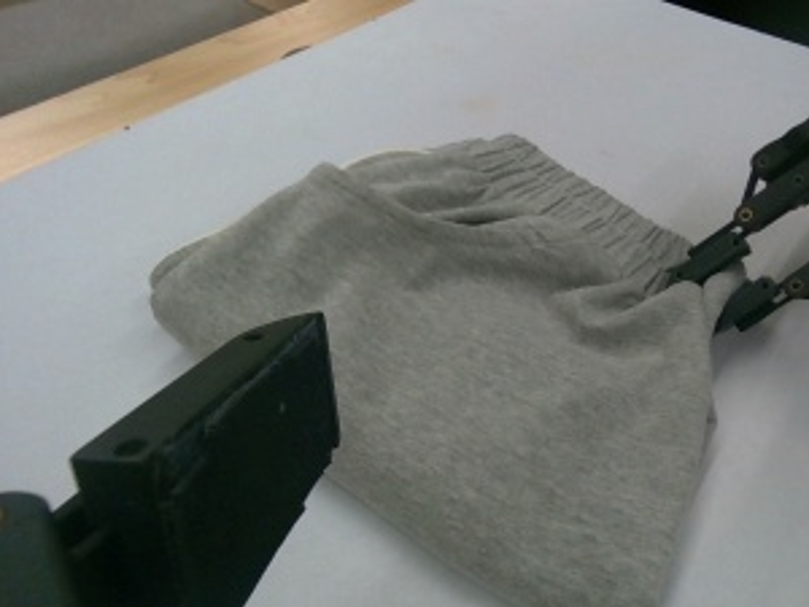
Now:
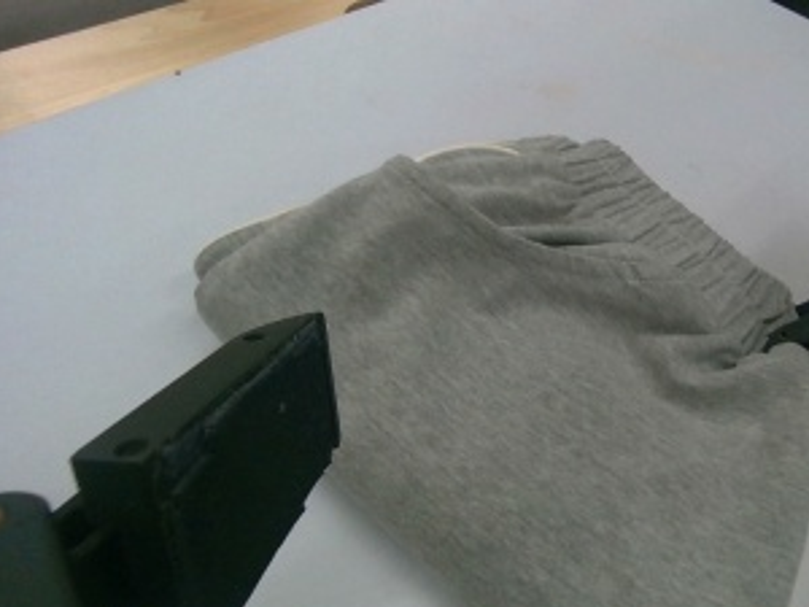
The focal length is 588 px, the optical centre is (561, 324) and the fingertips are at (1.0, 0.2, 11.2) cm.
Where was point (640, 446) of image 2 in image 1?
[554, 380]
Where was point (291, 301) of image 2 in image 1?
[237, 297]
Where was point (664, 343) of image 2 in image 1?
[573, 295]
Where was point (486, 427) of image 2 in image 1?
[417, 381]
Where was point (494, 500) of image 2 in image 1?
[426, 437]
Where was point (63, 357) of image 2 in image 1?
[40, 375]
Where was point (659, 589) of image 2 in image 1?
[577, 495]
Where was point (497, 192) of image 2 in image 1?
[414, 186]
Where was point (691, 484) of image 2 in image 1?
[600, 405]
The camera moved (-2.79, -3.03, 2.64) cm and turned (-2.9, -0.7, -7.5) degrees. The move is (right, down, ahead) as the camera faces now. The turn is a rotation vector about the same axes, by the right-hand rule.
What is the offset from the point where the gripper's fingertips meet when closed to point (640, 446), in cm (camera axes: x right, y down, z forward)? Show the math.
Same point in image 1: (554, 380)
Lens distortion: small
Without the rotation = (554, 380) rotated by (2.9, 0.7, 7.5) degrees = (556, 349)
Parallax in y = 349 - 446 = -97 px
Pixels from centre = 349 - 324 = 25 px
Depth = (focal length * move down - pixels from centre * move ahead) / parallax = (588 * (-3.03) - 25 * 2.64) / (-97) = (-1781.64 - 66) / (-97) = -1847.64 / (-97) = 19.0 cm
Right of the camera = (x - centre x) * depth / focal length = (640 - 561) * 19.0 / 588 = 2.6 cm
Down from the camera = (y - centre y) * depth / focal length = (446 - 324) * 19.0 / 588 = 3.9 cm
From the fingertips = (right, down, depth) - fingertips = (2.6, 3.9, 19.0) - (1.0, 0.2, 11.2) = (1.6, 3.7, 7.8) cm
Between the fingers? no
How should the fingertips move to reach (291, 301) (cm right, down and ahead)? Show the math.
Same point in image 1: (237, 297)
Lens distortion: small
Without the rotation = (237, 297) rotated by (2.9, 0.7, 7.5) degrees = (253, 226)
Parallax in y = 226 - 301 = -75 px
Pixels from centre = 226 - 324 = -98 px
Depth = (focal length * move down - pixels from centre * move ahead) / parallax = (588 * (-3.03) - (-98) * 2.64) / (-75) = (-1781.64 - (-258.72)) / (-75) = -1522.92 / (-75) = 20.3 cm
Right of the camera = (x - centre x) * depth / focal length = (291 - 561) * 20.3 / 588 = -9.3 cm
Down from the camera = (y - centre y) * depth / focal length = (301 - 324) * 20.3 / 588 = -0.8 cm
From the fingertips = (right, down, depth) - fingertips = (-9.3, -0.8, 20.3) - (1.0, 0.2, 11.2) = (-10.3, -1.0, 9.1) cm
Between the fingers? no
